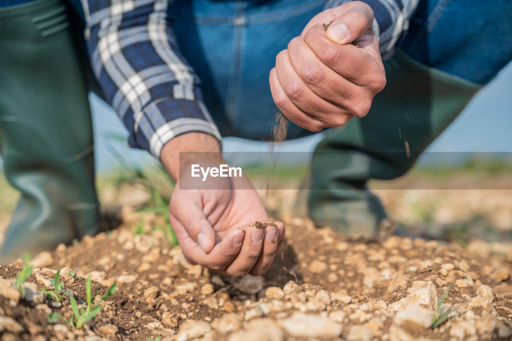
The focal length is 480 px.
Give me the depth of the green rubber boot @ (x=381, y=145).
0.865 meters
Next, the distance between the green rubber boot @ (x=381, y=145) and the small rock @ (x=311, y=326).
0.507 meters
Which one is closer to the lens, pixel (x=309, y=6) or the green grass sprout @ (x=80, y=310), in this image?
The green grass sprout @ (x=80, y=310)
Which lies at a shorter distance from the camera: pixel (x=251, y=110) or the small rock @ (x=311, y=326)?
The small rock @ (x=311, y=326)
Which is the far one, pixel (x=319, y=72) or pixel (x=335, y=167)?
Pixel (x=335, y=167)
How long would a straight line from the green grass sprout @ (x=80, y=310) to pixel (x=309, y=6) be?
0.567 meters
